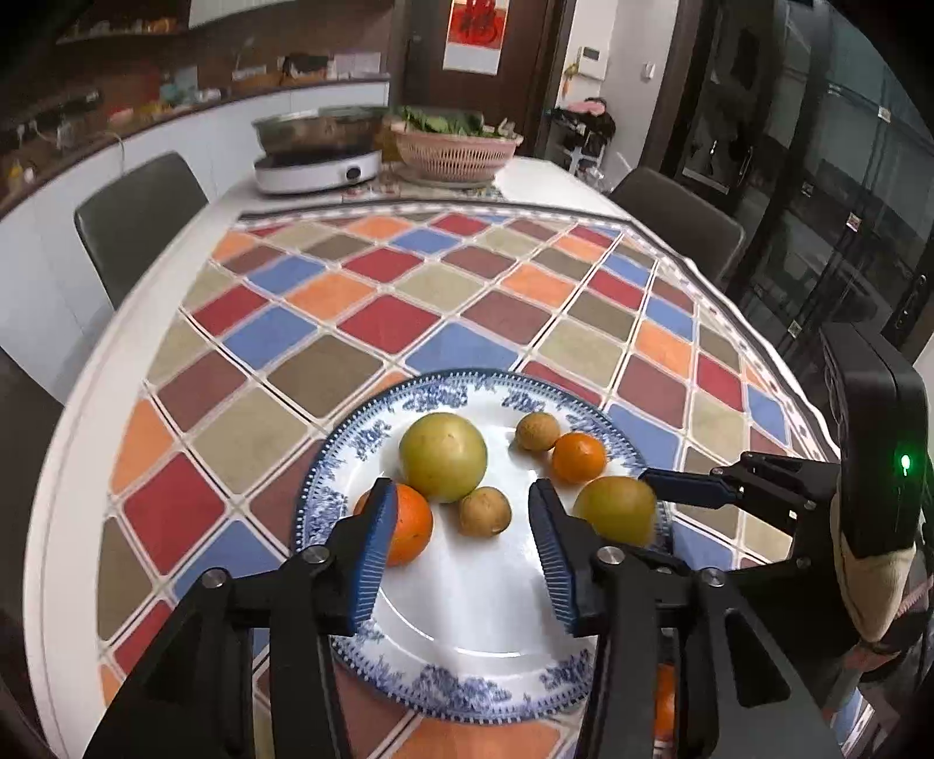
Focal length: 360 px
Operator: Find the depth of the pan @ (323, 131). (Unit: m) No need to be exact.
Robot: 0.42 meters.
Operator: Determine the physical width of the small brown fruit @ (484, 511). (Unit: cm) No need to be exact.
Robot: 3 centimeters.
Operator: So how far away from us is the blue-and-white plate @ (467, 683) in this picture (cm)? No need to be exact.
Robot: 13 centimeters.
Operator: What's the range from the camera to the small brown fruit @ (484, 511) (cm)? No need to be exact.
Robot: 17 centimeters.
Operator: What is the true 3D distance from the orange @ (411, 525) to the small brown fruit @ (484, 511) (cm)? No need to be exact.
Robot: 4 centimeters.
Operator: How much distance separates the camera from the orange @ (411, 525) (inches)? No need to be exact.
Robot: 6 inches.
